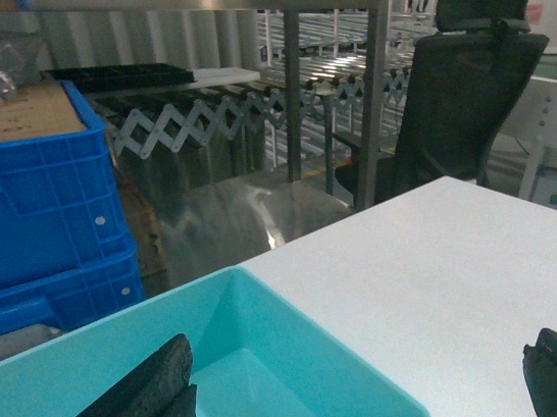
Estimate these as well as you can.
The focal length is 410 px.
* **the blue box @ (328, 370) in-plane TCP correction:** 0.7 cm to the left; 18.1 cm down.
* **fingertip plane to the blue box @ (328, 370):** 15.7 cm.
